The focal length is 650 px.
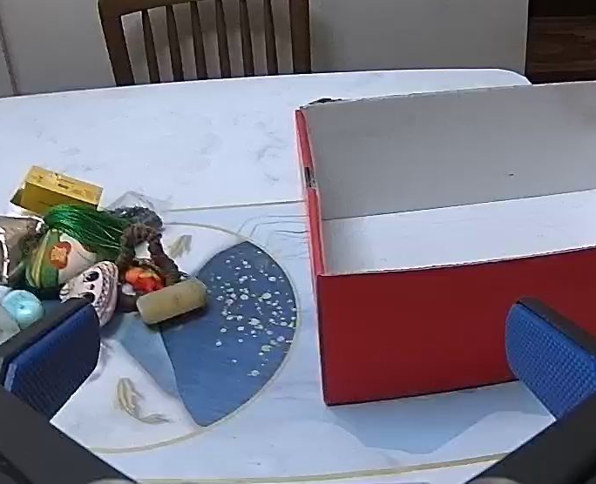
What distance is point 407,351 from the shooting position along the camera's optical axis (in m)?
0.37

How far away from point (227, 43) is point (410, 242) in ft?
3.22

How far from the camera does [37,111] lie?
31.40 inches

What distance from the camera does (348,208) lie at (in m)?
0.55

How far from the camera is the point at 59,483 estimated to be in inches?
2.39

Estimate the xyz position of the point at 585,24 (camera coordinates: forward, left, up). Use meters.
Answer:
(2.922, -1.457, 1.057)

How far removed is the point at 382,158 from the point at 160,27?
98.0cm

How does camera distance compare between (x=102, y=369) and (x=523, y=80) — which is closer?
(x=102, y=369)

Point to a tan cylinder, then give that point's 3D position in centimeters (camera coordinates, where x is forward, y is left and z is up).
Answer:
[173,302], at (46.3, 8.9, -4.4)

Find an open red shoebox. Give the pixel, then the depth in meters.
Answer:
(511, 231), 0.524 meters

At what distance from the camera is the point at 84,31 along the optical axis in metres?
1.42

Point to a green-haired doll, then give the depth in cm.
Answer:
[67,244], 49.4 cm

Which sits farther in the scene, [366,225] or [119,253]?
[366,225]

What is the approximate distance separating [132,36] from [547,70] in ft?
6.10

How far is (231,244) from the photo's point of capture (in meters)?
0.55

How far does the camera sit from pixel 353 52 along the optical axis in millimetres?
1489

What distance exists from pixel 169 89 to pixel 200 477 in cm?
56.9

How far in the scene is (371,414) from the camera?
393mm

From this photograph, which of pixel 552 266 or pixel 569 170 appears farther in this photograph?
pixel 569 170

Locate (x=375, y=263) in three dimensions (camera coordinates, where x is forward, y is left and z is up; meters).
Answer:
(0.509, -0.060, -0.017)

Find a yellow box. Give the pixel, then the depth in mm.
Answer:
(56,189), 549 mm
